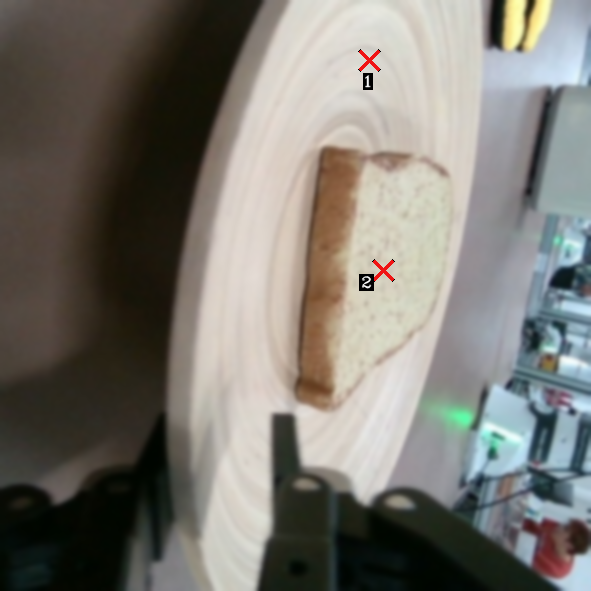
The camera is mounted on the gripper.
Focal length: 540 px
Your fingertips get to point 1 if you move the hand 0.056 m right, 0.141 m up and 0.075 m forward.
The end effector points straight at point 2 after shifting 0.071 m right and 0.048 m up.
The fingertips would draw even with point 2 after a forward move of 0.113 m.
